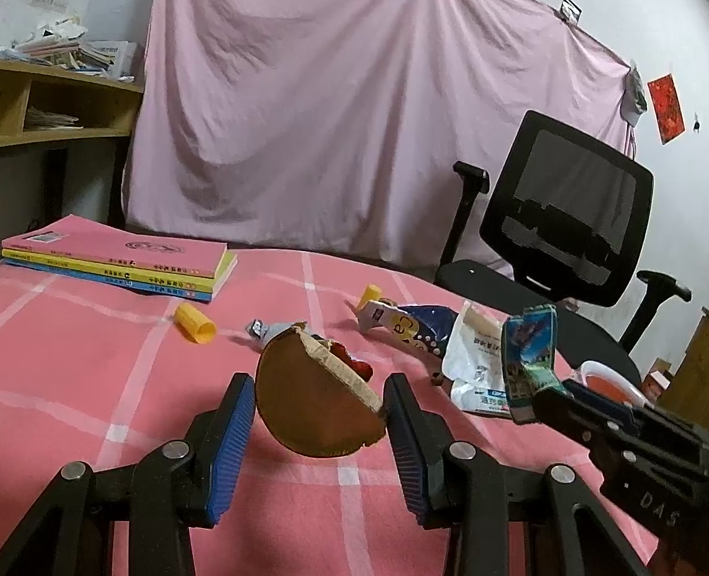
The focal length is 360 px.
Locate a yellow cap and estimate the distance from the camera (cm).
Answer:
(194, 324), 19.6 cm

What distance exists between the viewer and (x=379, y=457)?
0.17 m

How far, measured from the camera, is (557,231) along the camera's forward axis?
86.0cm

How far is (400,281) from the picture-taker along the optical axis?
413 millimetres

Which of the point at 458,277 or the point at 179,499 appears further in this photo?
the point at 458,277

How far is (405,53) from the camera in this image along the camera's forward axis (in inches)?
35.87

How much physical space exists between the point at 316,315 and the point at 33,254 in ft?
0.81

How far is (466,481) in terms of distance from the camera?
0.214ft

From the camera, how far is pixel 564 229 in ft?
2.78

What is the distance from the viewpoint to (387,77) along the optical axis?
0.94 metres

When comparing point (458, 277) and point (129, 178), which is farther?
point (129, 178)

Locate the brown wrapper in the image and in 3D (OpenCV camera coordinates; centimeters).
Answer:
[314,402], at (-1.3, 3.9, 11.4)

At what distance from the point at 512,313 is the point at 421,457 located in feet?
1.90

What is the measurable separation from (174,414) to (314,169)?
0.97 m

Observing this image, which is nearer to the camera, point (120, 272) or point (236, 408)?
point (236, 408)

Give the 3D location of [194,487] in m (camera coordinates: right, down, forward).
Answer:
(-0.033, 0.043, 0.061)

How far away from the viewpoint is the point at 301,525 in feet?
0.39

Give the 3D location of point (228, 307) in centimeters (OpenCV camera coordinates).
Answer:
(-9.2, 1.5, 24.8)

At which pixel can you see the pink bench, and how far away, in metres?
(55, 393), 0.115 metres

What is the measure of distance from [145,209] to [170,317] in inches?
35.94
